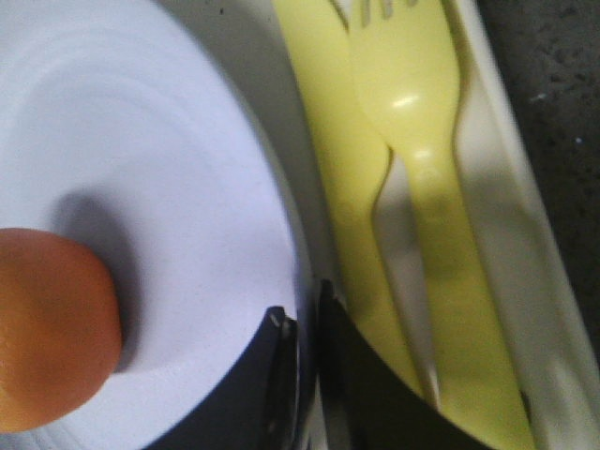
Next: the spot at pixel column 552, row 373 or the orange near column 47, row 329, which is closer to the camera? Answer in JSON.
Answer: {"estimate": "spot at pixel column 552, row 373"}
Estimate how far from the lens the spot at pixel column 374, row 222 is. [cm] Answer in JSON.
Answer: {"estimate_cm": 12.3}
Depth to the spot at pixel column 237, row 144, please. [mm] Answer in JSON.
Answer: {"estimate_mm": 140}
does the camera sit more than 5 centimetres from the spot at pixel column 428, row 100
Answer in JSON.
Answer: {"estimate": true}
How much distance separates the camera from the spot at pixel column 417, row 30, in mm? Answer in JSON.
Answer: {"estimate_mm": 108}
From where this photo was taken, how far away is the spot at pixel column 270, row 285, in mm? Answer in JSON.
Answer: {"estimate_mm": 137}
